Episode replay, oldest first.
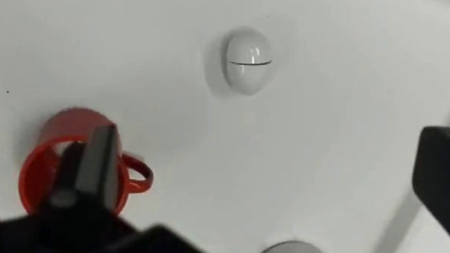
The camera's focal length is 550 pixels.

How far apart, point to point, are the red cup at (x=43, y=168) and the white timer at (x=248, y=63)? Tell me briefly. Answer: About 21.4 centimeters apart.
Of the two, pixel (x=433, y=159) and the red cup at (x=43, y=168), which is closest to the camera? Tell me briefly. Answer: pixel (x=433, y=159)
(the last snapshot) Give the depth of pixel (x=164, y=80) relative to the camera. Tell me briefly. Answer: Looks like 51.4 centimeters.
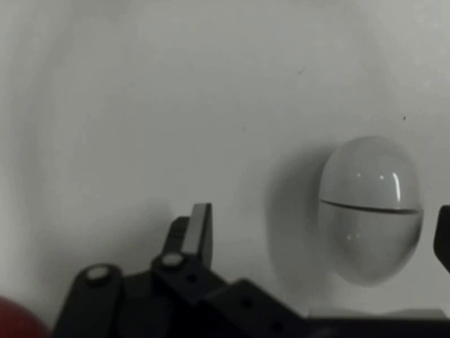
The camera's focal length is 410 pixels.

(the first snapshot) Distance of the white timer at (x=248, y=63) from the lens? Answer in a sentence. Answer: That's 51.9 centimeters.
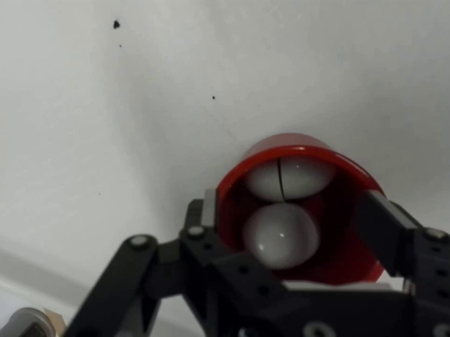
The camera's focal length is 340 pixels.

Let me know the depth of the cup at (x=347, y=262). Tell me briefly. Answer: Approximately 20.1 centimeters.
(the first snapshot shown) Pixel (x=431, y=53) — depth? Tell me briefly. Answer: Depth: 55.2 centimeters.
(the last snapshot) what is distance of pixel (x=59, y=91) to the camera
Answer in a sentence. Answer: The depth is 26.9 centimeters.
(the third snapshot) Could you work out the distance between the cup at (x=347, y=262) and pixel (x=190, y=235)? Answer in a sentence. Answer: The distance is about 12.1 centimeters.
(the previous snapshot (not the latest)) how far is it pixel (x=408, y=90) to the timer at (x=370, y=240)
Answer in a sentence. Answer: The distance is about 7.4 centimeters.
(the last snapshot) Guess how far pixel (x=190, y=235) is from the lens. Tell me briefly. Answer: About 11.9 centimeters.
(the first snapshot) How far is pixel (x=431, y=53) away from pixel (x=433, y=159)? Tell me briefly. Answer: Approximately 42.2 centimeters.
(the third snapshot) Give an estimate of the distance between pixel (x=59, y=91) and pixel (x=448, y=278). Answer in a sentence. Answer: The distance is about 27.4 centimeters.
